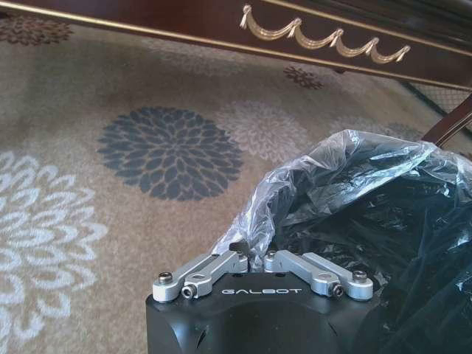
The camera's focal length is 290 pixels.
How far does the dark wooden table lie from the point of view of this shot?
72.0 cm
